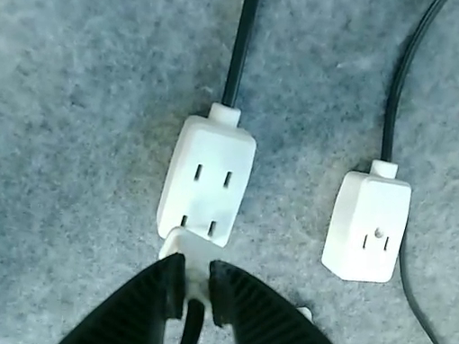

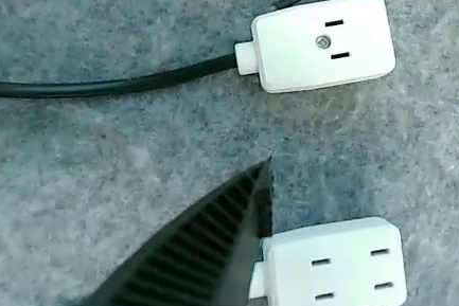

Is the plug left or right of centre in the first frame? right
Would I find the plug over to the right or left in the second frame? right
